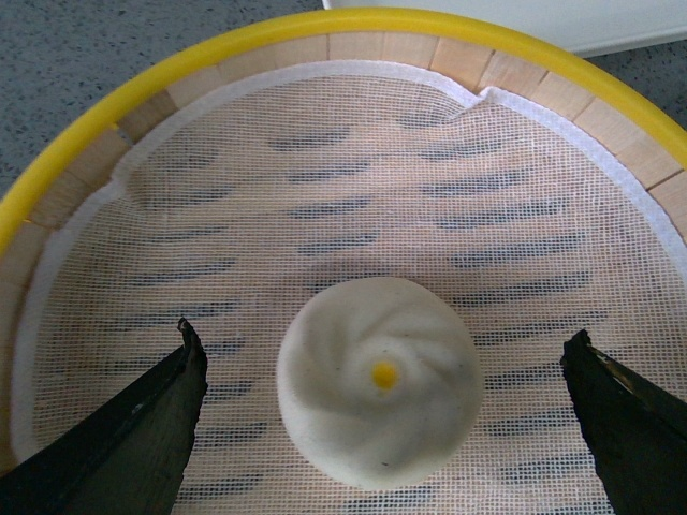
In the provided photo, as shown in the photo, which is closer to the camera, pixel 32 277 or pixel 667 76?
pixel 32 277

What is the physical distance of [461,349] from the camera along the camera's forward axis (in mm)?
106

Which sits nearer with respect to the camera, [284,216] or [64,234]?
[64,234]

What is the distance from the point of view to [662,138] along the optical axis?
0.121m

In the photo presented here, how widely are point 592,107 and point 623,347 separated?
0.076 m

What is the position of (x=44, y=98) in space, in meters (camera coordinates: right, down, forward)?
(-0.135, -0.075, 0.192)

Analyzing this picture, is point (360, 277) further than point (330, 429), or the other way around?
point (360, 277)

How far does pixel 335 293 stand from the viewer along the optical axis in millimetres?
117

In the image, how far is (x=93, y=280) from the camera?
13.0 cm

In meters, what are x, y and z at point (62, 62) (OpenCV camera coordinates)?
(-0.130, -0.094, 0.197)

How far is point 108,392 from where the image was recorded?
0.418ft

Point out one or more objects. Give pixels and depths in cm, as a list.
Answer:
- bun [379, 379]: 10.0 cm

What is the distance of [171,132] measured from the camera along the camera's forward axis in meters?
0.134

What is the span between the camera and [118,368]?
5.10 inches

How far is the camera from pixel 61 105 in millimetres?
191

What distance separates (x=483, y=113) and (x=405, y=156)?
0.098 feet

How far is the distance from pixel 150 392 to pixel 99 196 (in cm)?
7.7

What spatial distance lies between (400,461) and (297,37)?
11.9 cm
